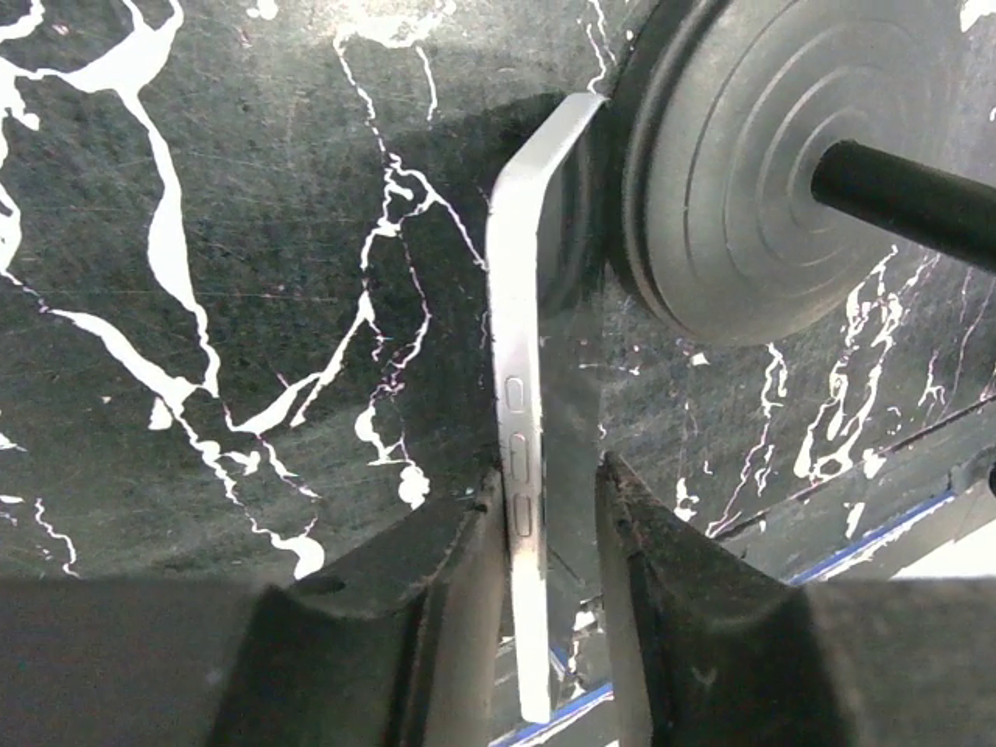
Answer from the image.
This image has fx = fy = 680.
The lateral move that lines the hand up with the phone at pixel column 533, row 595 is 0.3 cm left.
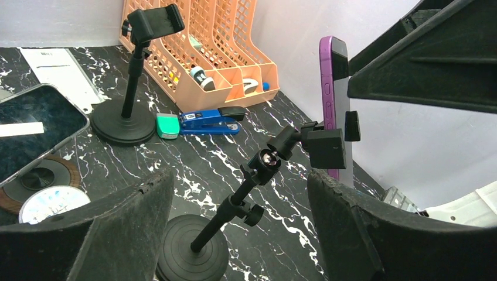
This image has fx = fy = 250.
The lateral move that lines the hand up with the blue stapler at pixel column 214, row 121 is 6.0 cm left.
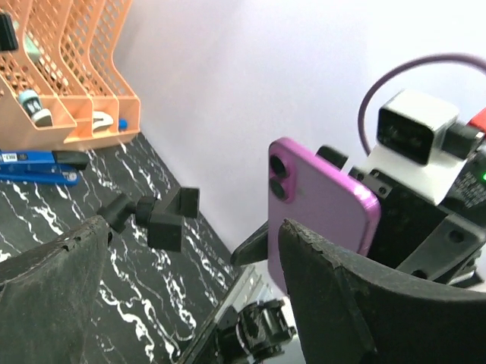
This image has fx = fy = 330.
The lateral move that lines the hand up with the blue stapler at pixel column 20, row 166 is 26.3 cm left.
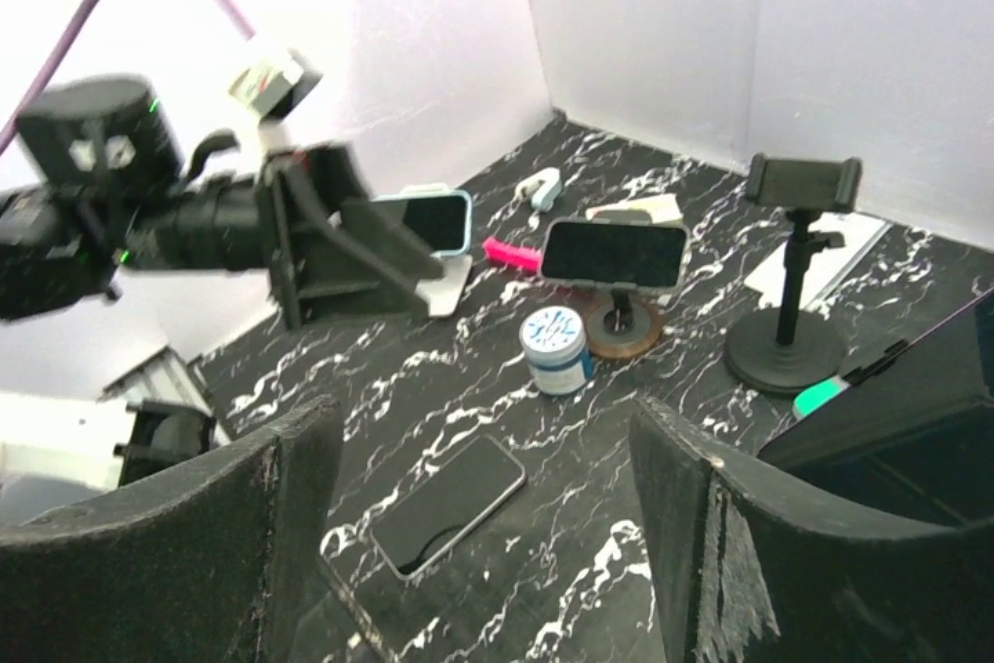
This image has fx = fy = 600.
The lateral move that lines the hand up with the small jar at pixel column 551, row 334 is 4.8 cm right.
